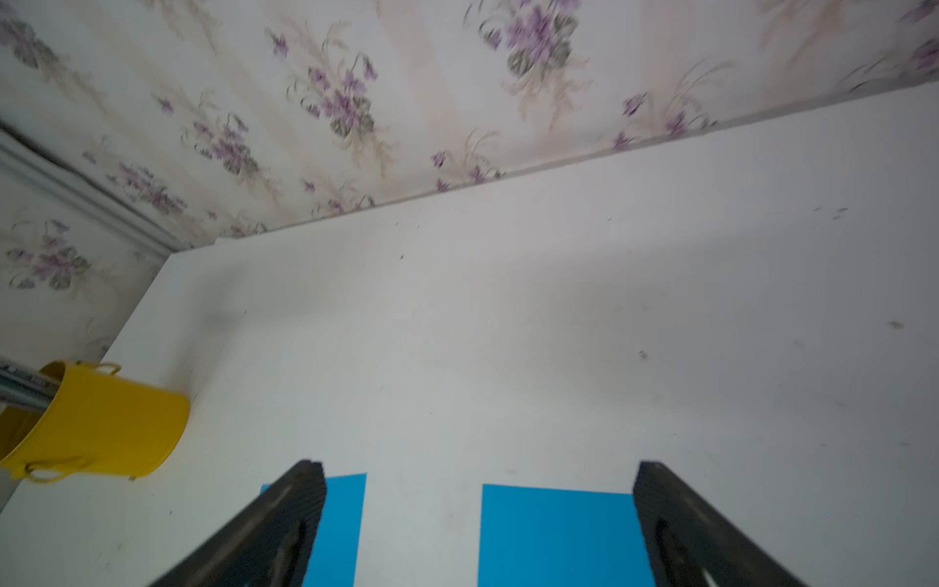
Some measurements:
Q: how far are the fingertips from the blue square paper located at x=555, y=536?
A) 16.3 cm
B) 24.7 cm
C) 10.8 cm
A) 16.3 cm

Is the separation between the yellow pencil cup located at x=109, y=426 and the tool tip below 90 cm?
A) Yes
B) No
A) Yes

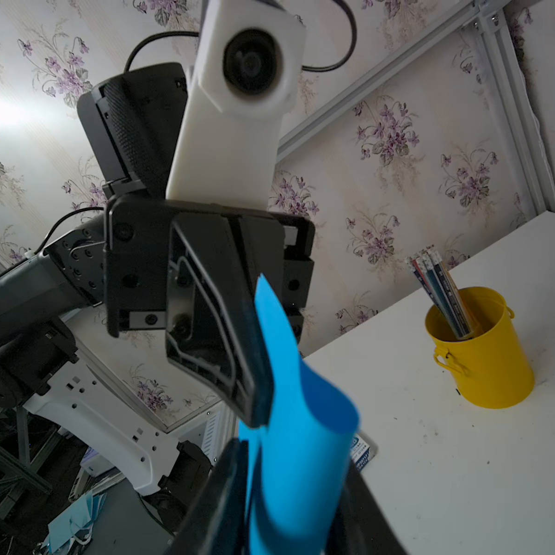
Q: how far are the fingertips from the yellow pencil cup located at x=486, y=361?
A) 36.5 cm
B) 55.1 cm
A) 36.5 cm

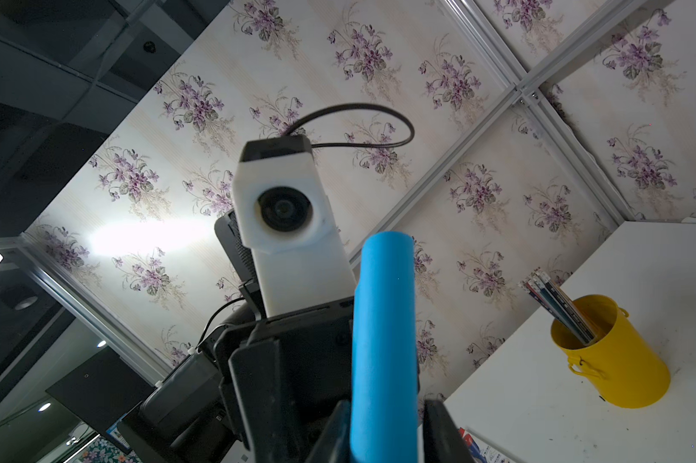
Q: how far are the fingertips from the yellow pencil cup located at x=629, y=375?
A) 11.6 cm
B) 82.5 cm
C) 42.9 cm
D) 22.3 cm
C) 42.9 cm

